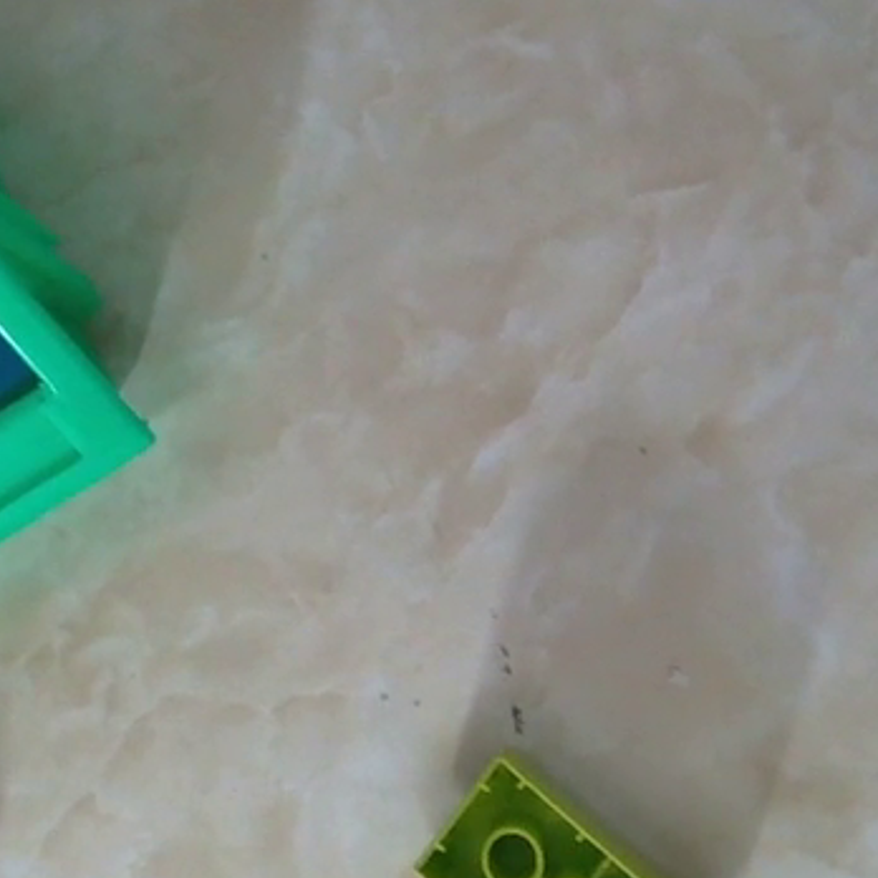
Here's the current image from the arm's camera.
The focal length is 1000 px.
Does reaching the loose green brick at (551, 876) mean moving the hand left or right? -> right
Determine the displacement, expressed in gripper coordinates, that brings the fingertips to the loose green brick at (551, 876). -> right 28 mm, down 129 mm, forward 72 mm
